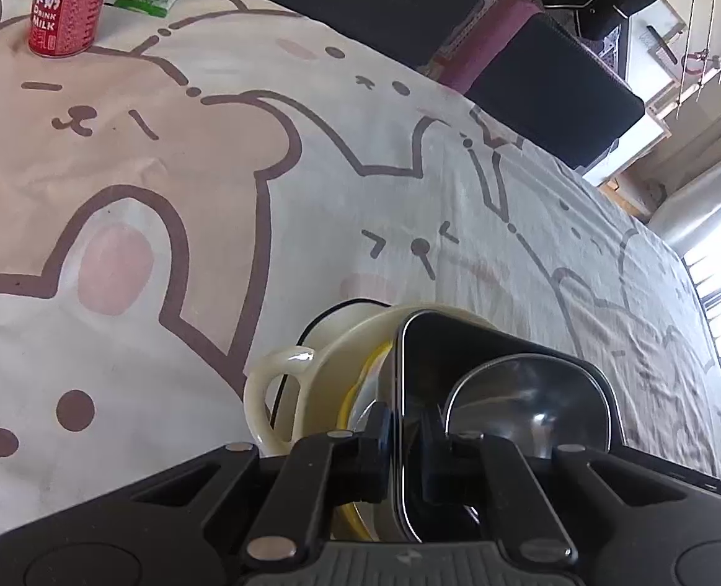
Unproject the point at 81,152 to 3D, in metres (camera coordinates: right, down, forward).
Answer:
(-0.195, -0.097, 0.268)

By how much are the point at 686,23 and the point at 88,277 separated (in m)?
2.468

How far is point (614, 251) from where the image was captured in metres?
0.598

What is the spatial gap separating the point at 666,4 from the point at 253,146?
2.193 m

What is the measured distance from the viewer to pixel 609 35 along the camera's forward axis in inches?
65.58

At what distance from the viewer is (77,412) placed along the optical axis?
0.199 m

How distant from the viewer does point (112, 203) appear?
265 millimetres

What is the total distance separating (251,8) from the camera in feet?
1.501

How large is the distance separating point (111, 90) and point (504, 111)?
0.986 metres

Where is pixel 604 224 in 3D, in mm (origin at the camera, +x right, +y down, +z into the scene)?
(362, -105, 619)

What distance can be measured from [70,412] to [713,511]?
0.252 meters

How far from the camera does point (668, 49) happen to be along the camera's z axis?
1.650 m

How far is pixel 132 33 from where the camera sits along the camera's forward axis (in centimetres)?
34.8

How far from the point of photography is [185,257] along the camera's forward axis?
276 mm

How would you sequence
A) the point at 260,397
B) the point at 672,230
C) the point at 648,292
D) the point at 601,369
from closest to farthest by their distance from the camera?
the point at 260,397
the point at 601,369
the point at 648,292
the point at 672,230

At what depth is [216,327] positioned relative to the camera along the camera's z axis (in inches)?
10.37

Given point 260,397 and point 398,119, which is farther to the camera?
point 398,119

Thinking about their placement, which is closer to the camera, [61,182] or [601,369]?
[61,182]

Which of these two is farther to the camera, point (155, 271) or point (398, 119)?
point (398, 119)

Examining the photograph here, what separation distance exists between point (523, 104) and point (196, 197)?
98.1cm

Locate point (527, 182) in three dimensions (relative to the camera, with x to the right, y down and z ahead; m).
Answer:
(0.210, -0.144, 0.554)

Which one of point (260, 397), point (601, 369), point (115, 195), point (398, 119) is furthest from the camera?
point (398, 119)

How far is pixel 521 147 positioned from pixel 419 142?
0.688ft
